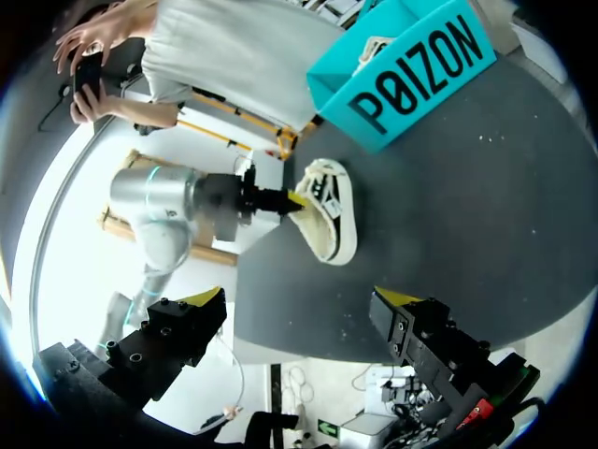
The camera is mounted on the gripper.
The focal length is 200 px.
Along the optical axis, the shoe @ (328,220) is offset behind point (462,264) by 16.3 cm.
Looking through the camera, the shoebox @ (411,69) is about 20.9 cm away.
A straight line from the shoe @ (328,220) to the shoebox @ (411,69) would be 31.0 cm long.
From the lens, point (206,150) is about 198.1 cm away.
Point (324,255) lies at a distance from point (158,205) of about 30.6 cm.
